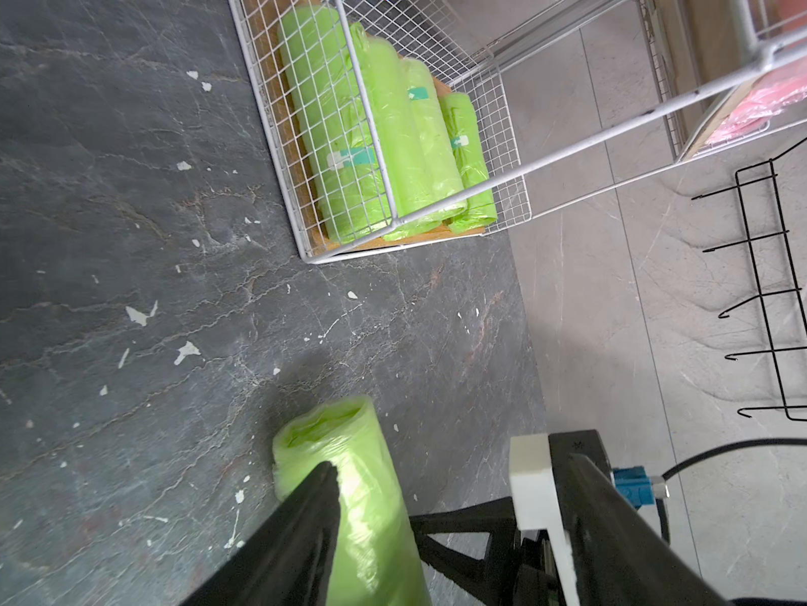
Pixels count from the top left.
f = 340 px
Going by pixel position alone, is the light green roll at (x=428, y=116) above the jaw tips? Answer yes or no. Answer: Yes.
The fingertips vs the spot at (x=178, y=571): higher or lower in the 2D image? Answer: In the 2D image, the fingertips appear higher than the spot at (x=178, y=571).
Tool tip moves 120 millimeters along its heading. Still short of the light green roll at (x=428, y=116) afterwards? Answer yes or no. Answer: Yes
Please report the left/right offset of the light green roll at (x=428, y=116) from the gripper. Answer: Maybe 2.1 centimeters left.
